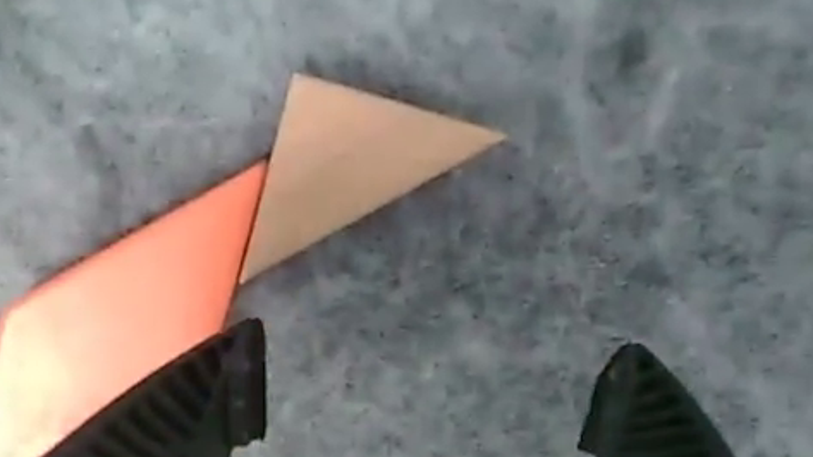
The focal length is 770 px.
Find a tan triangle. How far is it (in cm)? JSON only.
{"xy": [346, 164], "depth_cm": 12.1}
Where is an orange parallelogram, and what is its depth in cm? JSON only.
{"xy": [114, 323], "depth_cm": 12.4}
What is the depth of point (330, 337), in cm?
13.4
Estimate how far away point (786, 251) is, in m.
0.13
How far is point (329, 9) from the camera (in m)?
0.12
